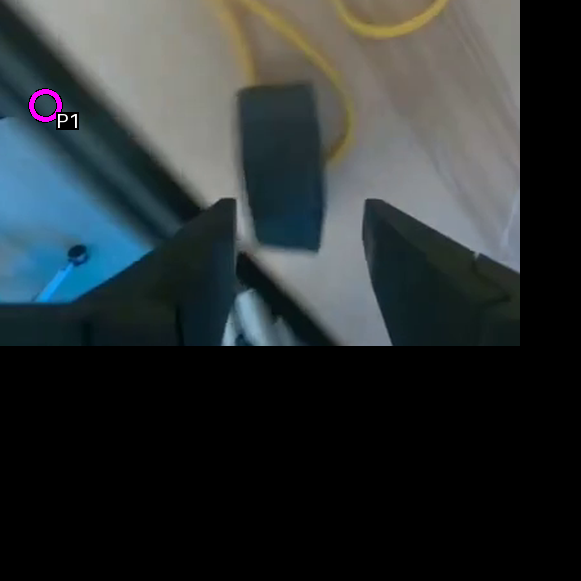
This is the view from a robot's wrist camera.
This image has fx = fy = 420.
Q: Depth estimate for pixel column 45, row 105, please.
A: 11.7 centimetres
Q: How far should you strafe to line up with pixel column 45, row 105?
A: 7.2 centimetres to the left
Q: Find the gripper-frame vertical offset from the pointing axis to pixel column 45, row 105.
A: 2.3 centimetres up
